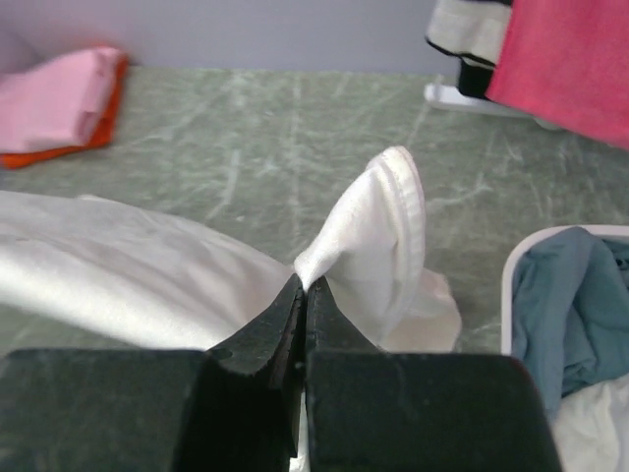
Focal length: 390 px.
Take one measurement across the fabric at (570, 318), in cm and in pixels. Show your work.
True size ≈ 18.5 cm
Edge pixels: (570, 228), (570, 392)
Apparent size = 392 - 228 = 164 px
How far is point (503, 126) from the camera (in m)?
0.573
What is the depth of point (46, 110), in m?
0.673
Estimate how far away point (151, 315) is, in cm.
30.9
